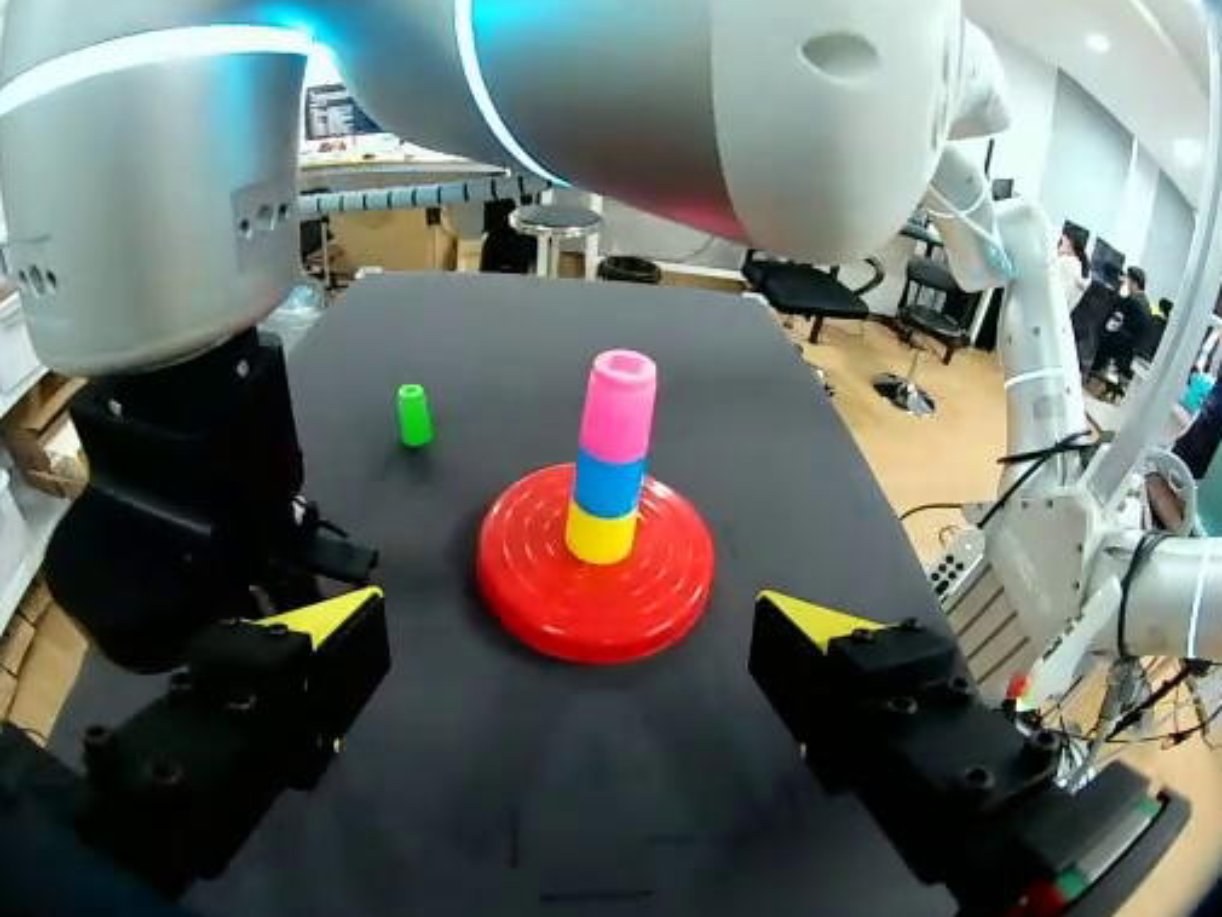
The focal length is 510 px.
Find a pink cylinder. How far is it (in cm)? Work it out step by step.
Position in the image: (623, 378)
Endpoints: (611, 460), (626, 352)
Apparent span = sqrt((626 - 611)**2 + (460 - 352)**2) = 109 px
Physical span ~ 6.3 cm
Distance from the camera = focal length * physical span / apparent span = 510 * 6.3 / 109 = 29.5 cm
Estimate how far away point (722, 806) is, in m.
0.22
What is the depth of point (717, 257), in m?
3.01
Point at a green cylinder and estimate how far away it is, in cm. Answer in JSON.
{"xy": [410, 398], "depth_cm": 44.3}
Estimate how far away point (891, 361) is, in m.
2.62
